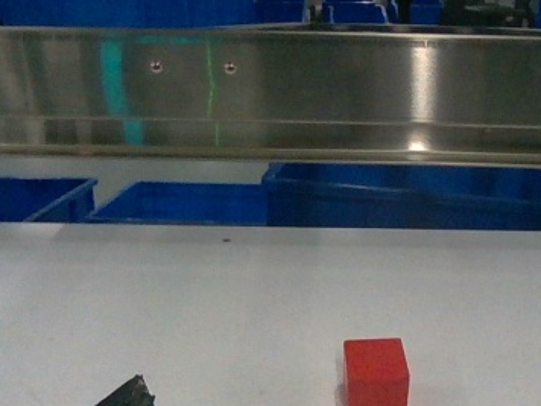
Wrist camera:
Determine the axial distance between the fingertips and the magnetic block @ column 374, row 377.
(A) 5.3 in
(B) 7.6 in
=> (B)
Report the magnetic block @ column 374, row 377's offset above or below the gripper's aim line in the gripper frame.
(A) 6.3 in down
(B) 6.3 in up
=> (A)
